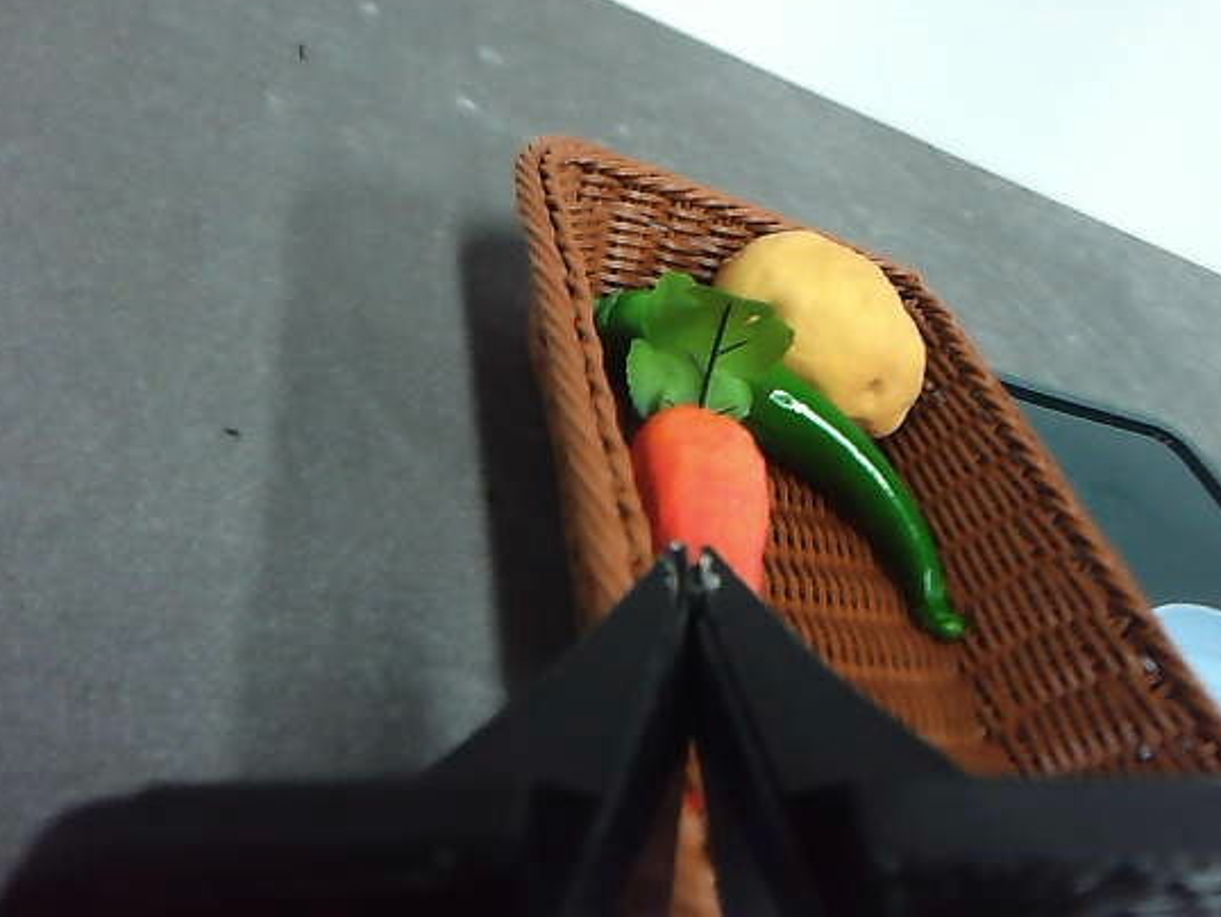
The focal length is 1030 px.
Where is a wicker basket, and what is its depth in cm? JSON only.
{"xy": [1038, 623], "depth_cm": 33.6}
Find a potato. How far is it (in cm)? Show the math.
Pixel: (831, 325)
Edge pixels: (765, 237), (912, 407)
Span in pixels = √((912 - 765)² + (407 - 237)²) = 225 px
True span ≈ 8.5 cm
Depth = focal length · true span / span in pixels = 1030 · 8.5 / 225 = 38.9 cm
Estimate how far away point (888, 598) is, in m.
0.348
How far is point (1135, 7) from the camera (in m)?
0.873
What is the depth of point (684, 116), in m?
0.653
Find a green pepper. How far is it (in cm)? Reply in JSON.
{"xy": [854, 475], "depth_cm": 35.7}
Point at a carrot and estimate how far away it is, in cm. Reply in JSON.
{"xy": [704, 480], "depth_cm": 28.3}
